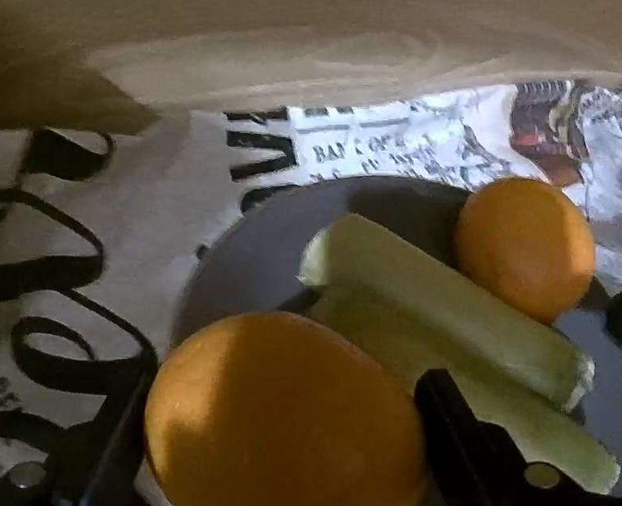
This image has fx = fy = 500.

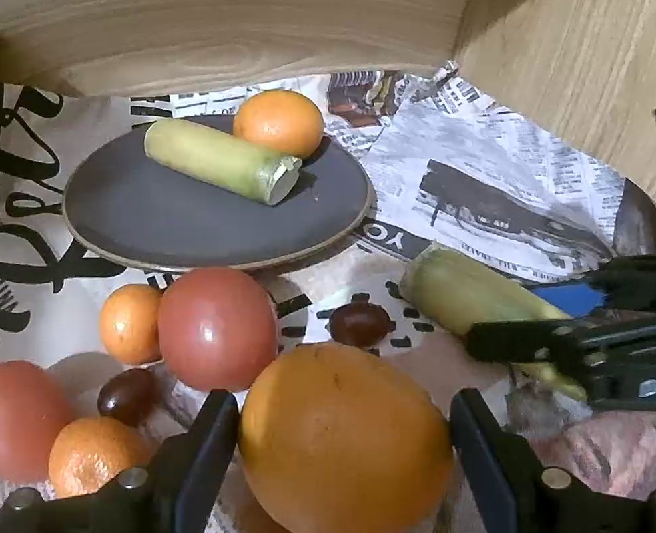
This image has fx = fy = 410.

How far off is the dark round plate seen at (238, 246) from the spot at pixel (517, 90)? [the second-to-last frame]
Just about 243 mm.

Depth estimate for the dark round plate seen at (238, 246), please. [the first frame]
Depth: 189 mm.

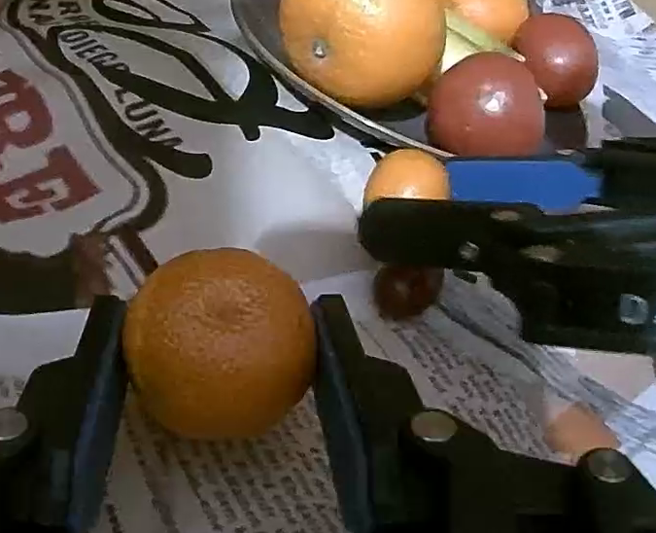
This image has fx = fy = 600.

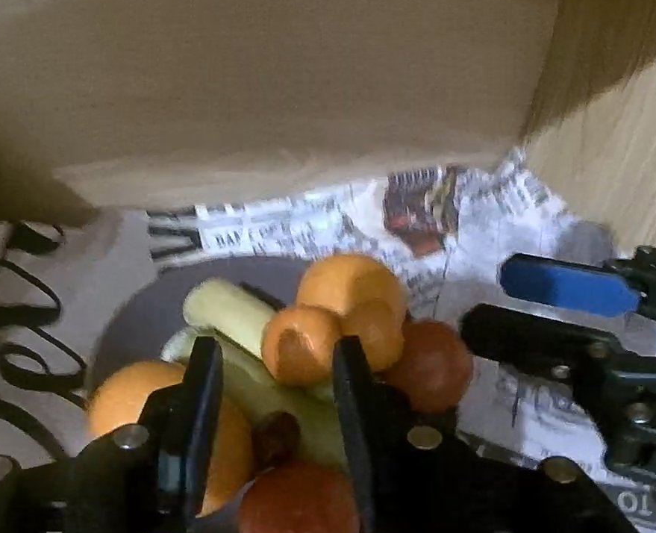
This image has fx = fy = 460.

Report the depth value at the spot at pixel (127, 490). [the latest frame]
Somewhere near 65 mm.

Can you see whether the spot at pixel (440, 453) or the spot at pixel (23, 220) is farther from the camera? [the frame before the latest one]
The spot at pixel (23, 220), by depth.

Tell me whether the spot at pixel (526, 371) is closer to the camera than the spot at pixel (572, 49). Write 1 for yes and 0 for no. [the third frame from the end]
1

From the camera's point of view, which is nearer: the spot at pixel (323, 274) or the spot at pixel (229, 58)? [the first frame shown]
That's the spot at pixel (323, 274).

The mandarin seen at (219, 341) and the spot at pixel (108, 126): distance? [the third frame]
Close to 131 mm.

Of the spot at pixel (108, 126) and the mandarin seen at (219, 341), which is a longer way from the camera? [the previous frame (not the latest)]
The spot at pixel (108, 126) is the more distant one.

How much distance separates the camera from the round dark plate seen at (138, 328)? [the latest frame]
The round dark plate seen at (138, 328) sits about 240 mm away.

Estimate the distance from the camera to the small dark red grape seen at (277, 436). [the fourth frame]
Roughly 172 mm.

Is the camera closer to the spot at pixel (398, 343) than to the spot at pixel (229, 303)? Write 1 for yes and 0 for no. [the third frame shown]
0

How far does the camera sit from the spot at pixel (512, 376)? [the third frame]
It's roughly 186 mm from the lens.

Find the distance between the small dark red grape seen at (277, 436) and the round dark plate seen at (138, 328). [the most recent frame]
Around 115 mm.

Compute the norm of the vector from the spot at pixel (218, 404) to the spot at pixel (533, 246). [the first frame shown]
My estimate is 138 mm.

